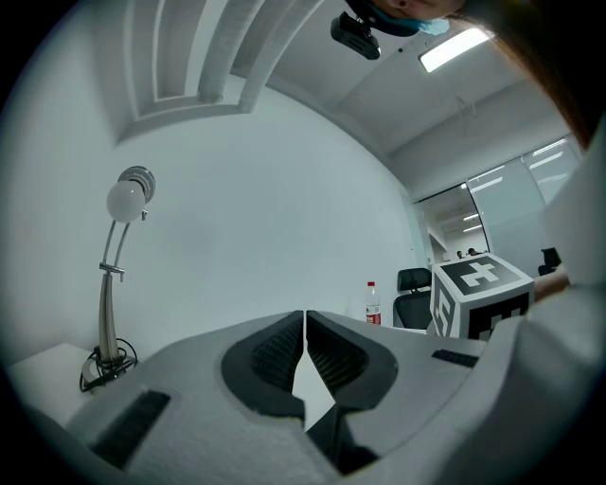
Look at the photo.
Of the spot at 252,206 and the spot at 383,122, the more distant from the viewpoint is the spot at 383,122.
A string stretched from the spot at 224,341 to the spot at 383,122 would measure 342.1 centimeters.
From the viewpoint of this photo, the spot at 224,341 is 5.6 centimeters away.
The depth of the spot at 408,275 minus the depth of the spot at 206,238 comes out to 65.0 centimeters.
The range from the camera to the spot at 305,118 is 95.7 centimeters.
